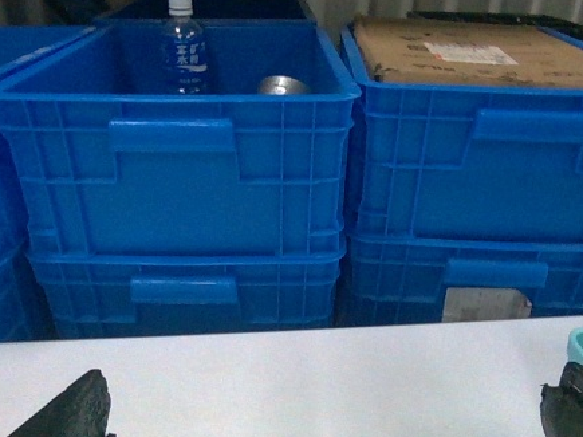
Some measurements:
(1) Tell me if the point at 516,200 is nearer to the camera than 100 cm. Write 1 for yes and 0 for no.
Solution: 1
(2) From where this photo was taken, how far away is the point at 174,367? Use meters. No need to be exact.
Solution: about 0.46 m
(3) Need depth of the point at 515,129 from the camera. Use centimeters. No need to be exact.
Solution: about 49 cm
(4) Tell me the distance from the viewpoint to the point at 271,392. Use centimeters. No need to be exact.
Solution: about 44 cm
